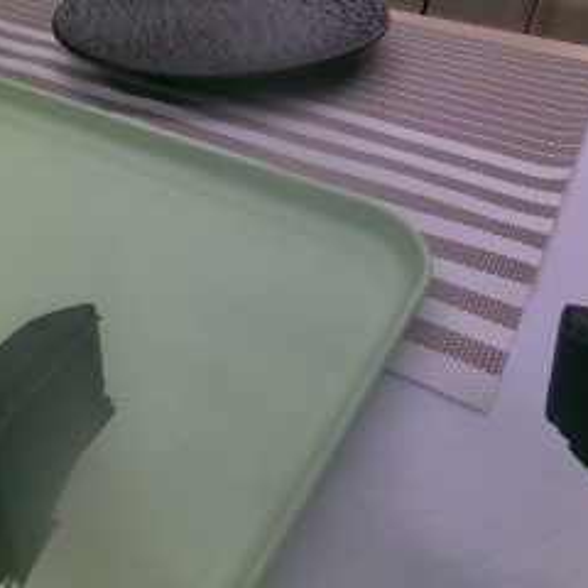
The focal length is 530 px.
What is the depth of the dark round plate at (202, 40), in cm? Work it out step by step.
Physical size ~ 18.1 cm
Edges: (60, 39), (376, 39)
Size in pixels = 376 - 60 = 316 px
Depth = focal length * physical size / size in pixels = 530 * 18.1 / 316 = 30.4 cm
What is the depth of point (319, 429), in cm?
14.9
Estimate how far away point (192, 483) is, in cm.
13.8
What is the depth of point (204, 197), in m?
0.222
